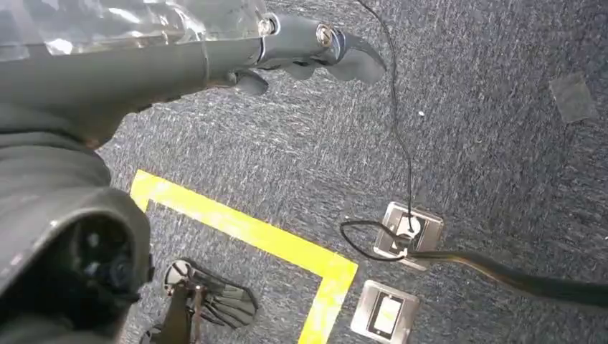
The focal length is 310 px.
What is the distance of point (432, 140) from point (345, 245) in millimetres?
290

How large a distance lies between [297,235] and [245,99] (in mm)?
341

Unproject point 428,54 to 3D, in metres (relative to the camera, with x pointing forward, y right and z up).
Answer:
(0.645, 0.252, 0.252)

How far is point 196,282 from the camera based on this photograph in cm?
71.4

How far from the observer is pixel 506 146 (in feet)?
1.997

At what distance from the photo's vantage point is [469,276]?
0.615m

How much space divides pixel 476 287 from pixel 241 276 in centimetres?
50.7

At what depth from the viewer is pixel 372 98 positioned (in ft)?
2.192

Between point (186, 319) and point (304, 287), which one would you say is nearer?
point (186, 319)

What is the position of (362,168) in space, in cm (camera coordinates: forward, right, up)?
(66.8, 11.5, 1.2)

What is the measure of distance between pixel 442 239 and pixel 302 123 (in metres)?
0.388

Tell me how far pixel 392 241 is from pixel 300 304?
24.9 cm

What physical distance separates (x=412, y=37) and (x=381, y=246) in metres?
0.450

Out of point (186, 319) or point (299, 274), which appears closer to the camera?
point (186, 319)

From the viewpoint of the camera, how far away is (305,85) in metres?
0.702

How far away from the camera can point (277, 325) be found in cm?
69.8

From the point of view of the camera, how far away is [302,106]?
70.1 cm

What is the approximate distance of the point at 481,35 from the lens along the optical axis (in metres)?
0.625

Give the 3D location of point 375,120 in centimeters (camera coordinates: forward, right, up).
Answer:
(66.5, 14.3, 11.6)

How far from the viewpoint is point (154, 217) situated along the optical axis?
0.774 meters
